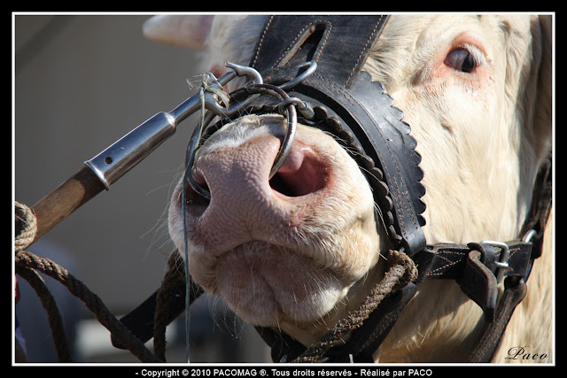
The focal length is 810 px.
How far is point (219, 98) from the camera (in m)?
0.773
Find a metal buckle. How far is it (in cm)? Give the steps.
Location: (501, 258)
Edges: (497, 242), (503, 277)
Span in pixels = √((503 − 497)² + (277 − 242)²) = 36 px
Physical span ≈ 3.7 cm
Depth = focal length × physical span / span in pixels = 810 × 3.7 / 36 = 83.2 cm
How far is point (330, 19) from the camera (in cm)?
82.7
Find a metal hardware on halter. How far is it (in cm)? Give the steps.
Location: (161, 128)
Edges: (96, 173), (255, 70)
Span in pixels = √((255 − 96)² + (173 − 70)²) = 189 px
Physical span ≈ 16.8 cm
Depth = focal length × physical span / span in pixels = 810 × 16.8 / 189 = 72.0 cm
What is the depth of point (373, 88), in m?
0.789
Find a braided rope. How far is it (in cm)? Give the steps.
Location: (73, 286)
Edges: (16, 203), (142, 360)
Span in pixels = √((142 − 16)² + (360 − 203)²) = 201 px
Physical span ≈ 19.2 cm
Depth = focal length × physical span / span in pixels = 810 × 19.2 / 201 = 77.4 cm
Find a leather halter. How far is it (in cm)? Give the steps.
Location: (384, 179)
Edges: (282, 16), (484, 359)
Span in pixels = √((484 − 282)² + (359 − 16)²) = 398 px
Physical span ≈ 39.2 cm
Depth = focal length × physical span / span in pixels = 810 × 39.2 / 398 = 79.8 cm
